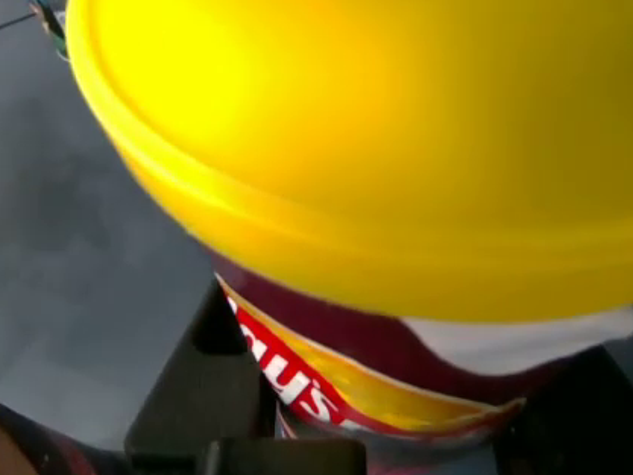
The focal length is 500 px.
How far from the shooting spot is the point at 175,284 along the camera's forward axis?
10.52 inches

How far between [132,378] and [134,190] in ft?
0.396

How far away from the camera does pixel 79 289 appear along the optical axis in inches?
10.58

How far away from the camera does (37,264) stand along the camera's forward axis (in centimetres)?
27.9

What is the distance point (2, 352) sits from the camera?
9.80 inches

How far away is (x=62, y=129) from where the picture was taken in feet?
1.127

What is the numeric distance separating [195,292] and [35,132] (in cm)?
18.1

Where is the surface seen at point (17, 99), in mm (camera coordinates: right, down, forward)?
(-218, -101, 365)

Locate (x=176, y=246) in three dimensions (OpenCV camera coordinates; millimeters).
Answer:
(-79, 5, 282)

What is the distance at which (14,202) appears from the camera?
1.004ft

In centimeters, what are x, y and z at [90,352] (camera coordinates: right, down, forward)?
(-11.1, 5.6, 24.7)

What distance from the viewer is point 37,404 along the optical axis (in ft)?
0.766

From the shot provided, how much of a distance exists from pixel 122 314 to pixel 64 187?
0.346 ft

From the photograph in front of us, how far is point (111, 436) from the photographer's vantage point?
0.224m

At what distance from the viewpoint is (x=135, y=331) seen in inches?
9.96
